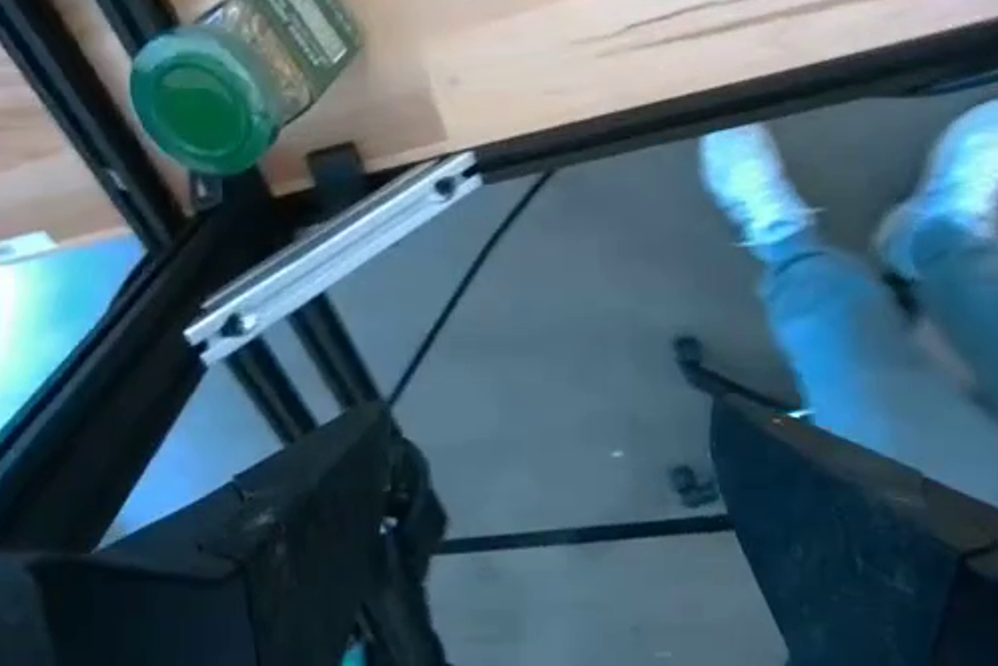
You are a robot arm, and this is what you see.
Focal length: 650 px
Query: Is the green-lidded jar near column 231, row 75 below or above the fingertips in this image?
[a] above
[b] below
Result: a
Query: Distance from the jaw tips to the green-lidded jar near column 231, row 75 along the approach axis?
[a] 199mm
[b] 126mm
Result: b
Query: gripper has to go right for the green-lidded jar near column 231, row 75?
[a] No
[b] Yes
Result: a
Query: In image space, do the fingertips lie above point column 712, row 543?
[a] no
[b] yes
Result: b
